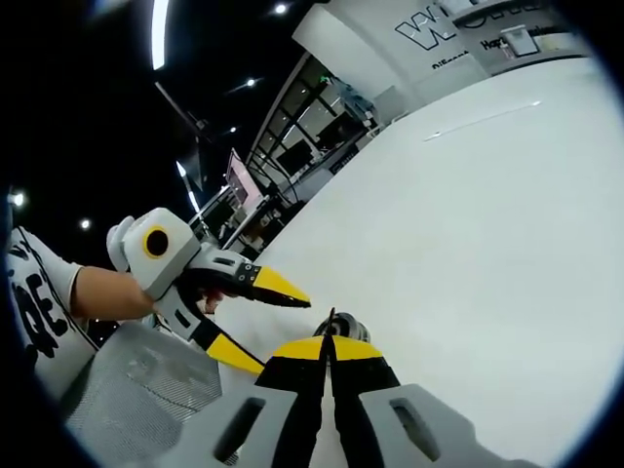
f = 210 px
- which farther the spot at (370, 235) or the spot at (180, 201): The spot at (180, 201)
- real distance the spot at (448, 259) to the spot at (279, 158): 2.58 meters
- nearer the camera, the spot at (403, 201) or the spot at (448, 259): The spot at (448, 259)
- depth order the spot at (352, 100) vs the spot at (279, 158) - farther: The spot at (279, 158)
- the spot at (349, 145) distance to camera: 2.05 meters
